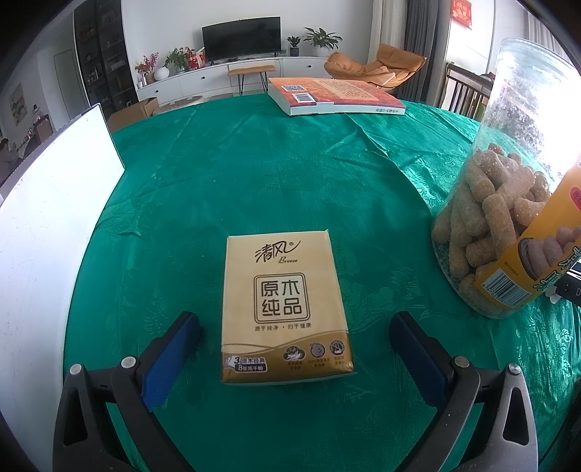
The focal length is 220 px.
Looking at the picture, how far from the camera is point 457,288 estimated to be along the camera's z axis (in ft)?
0.380

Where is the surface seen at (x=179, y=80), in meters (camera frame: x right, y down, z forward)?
(-1.317, -1.964, 1.774)

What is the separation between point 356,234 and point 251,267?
0.257 feet

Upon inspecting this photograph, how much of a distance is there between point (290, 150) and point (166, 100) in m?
2.866

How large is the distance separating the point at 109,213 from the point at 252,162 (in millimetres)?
159

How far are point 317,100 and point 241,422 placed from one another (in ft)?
1.167

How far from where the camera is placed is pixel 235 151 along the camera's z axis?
215mm

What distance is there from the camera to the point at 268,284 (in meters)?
0.099

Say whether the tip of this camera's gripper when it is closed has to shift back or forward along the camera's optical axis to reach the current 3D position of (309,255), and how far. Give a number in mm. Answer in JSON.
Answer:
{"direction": "back", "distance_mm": 22}

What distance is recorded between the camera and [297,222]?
0.504ft

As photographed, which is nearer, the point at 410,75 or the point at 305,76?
the point at 410,75

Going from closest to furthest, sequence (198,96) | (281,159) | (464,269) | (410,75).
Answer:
1. (464,269)
2. (281,159)
3. (410,75)
4. (198,96)

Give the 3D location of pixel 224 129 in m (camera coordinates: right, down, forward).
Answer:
(-0.090, -0.156, 0.252)

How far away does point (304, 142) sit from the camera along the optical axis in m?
0.224

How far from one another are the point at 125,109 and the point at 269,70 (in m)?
1.694

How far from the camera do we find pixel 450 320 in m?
0.109

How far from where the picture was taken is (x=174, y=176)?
0.193 meters

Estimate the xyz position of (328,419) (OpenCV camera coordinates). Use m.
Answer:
(0.016, 0.080, 0.083)

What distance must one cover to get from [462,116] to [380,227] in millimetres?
575

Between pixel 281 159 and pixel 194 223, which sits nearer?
pixel 194 223

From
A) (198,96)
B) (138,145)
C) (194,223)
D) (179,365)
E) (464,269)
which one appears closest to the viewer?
(179,365)

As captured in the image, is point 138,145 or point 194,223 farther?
point 138,145

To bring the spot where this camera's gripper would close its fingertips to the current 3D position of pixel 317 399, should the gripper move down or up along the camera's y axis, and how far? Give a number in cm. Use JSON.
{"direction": "down", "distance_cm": 3.6}

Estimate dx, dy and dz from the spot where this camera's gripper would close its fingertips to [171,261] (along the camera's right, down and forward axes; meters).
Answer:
(-0.082, -0.027, 0.004)

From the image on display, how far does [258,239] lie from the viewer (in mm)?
114

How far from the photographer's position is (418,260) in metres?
0.135

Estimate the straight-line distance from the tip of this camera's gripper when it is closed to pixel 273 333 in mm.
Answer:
45
